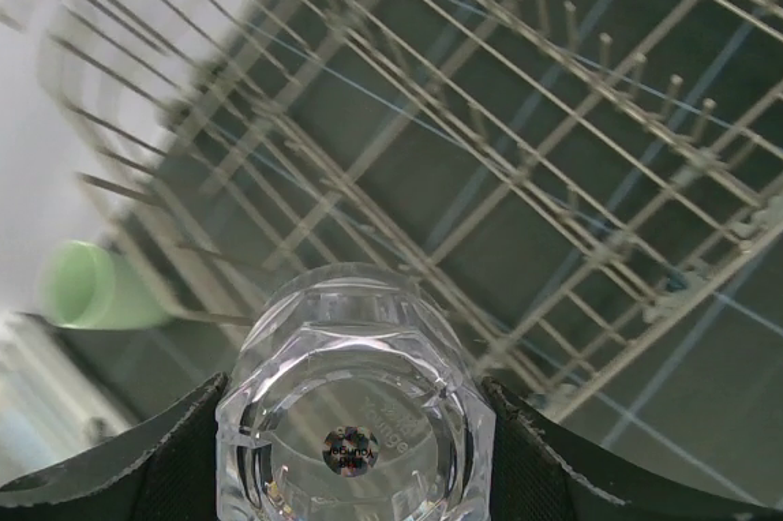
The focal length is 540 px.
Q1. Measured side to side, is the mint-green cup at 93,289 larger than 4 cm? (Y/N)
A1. Y

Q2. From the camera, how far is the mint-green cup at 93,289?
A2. 50.5 cm

